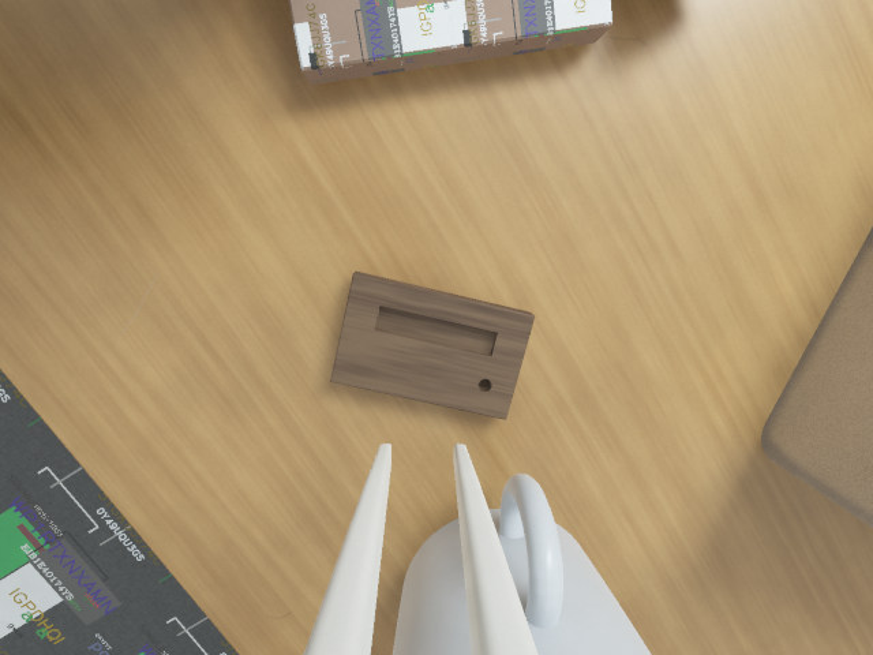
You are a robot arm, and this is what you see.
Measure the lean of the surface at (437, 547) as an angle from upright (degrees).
5

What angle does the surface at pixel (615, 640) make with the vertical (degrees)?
2

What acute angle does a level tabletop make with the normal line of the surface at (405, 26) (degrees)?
90

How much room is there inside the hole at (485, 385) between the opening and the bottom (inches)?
0.2

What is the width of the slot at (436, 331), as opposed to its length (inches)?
0.4

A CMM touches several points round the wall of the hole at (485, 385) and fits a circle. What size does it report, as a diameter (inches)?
0.2

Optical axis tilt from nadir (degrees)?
11

